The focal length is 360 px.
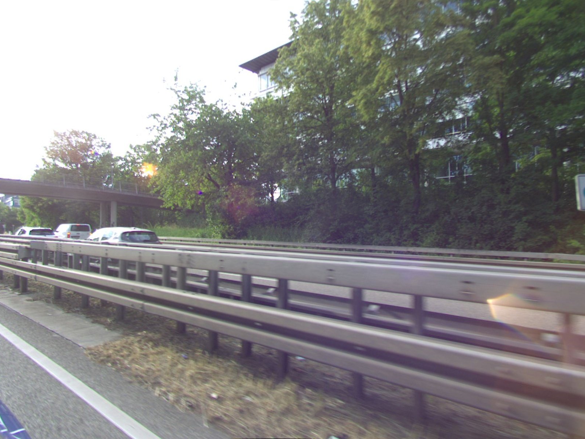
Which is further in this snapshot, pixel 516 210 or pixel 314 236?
pixel 314 236

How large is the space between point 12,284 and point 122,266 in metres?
4.49

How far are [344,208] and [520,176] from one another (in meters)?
8.37

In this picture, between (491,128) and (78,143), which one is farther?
(78,143)

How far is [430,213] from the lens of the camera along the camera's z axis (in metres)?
15.8

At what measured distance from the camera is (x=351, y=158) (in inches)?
755

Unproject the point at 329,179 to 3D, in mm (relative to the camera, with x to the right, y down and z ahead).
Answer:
(2360, -2522, 23496)

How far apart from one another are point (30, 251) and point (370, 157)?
12981 mm

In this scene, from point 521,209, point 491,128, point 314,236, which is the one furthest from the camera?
point 314,236

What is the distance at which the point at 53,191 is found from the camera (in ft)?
114

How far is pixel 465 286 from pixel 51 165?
4762cm

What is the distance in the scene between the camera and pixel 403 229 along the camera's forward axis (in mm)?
17258

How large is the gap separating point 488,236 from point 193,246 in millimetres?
13157

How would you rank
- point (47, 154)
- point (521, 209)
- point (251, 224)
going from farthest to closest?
point (47, 154)
point (251, 224)
point (521, 209)

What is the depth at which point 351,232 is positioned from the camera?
18976 millimetres

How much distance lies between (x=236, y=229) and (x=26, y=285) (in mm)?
16440

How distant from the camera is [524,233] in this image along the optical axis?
1339cm

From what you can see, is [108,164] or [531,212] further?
[108,164]

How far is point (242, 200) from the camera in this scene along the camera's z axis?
2264 centimetres

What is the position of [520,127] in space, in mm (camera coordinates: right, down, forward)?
(9072, -3566, 14929)

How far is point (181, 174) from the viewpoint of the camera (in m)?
26.8

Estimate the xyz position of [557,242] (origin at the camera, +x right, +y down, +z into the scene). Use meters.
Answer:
(9.60, 0.82, 13.71)

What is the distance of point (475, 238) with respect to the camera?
15103 mm
